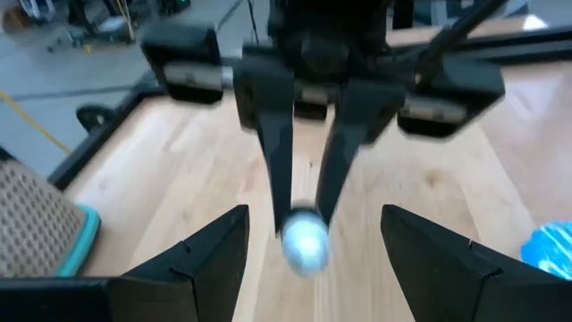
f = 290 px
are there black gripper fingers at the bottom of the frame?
Yes, on both sides.
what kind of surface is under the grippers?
It's a light wood-look tabletop.
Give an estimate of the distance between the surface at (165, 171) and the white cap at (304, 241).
327 mm.
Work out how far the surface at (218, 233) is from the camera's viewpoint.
80 mm.
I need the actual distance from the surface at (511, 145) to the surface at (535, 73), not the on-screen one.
167 mm.
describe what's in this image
A black robot gripper pinches a small pale rounded object above a light wood-look table, with another gripper's black fingers in the foreground, a teal-rimmed container on the left and something bright blue on the right.
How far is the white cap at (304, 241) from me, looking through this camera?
104 mm.
